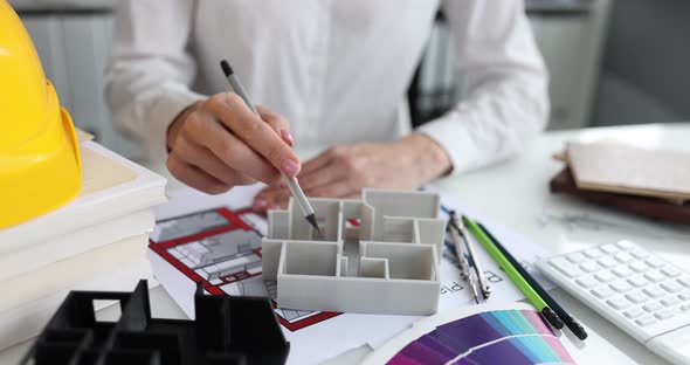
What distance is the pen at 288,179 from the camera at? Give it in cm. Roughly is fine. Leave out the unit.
81
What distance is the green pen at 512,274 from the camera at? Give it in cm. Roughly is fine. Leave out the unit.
80
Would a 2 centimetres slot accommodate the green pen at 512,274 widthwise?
Yes.
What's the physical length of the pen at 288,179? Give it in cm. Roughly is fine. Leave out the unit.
17
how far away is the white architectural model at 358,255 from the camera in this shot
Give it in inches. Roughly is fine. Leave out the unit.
31
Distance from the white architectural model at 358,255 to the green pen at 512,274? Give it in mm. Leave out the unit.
133
